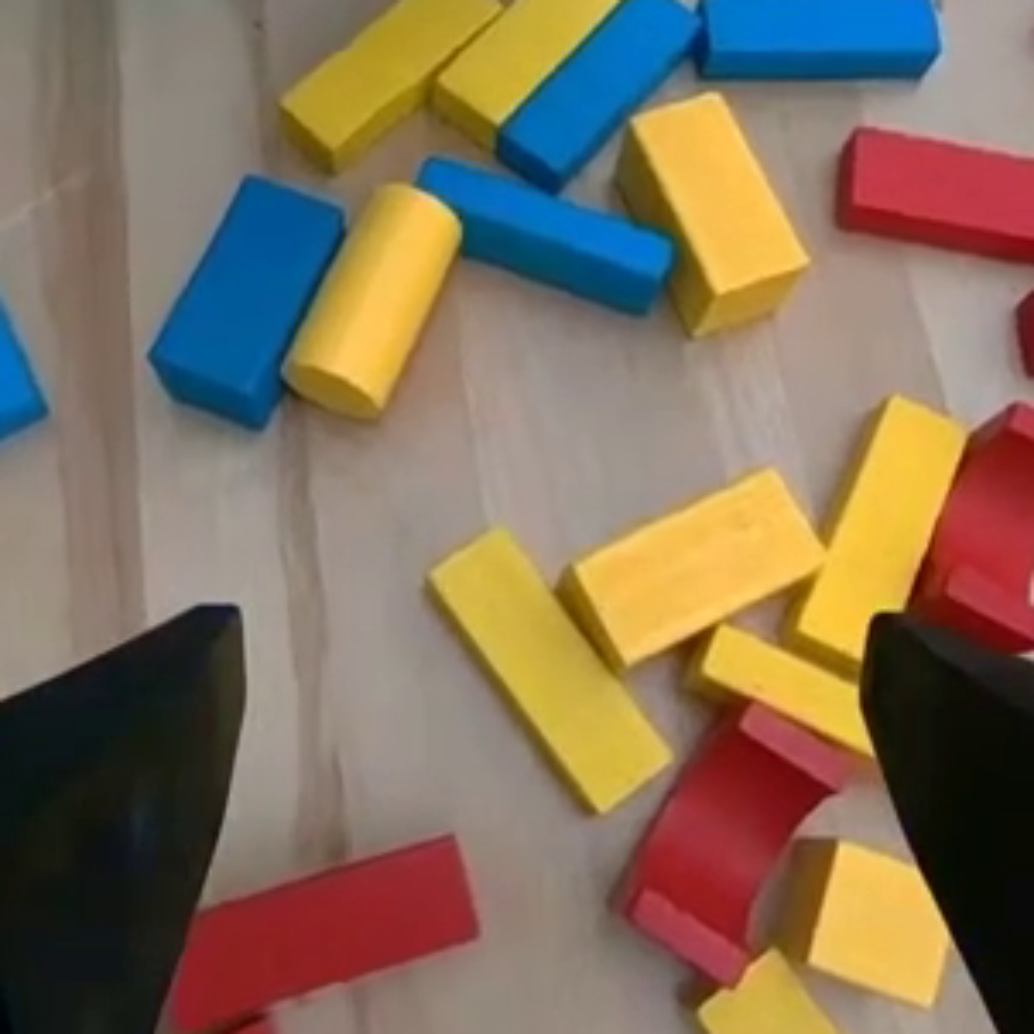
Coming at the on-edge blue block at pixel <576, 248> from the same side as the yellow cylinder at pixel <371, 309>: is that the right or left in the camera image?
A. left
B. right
A.
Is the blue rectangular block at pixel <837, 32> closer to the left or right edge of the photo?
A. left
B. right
B.
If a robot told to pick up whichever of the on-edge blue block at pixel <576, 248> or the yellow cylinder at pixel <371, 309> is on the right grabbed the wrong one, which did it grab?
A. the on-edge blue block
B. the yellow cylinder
B.
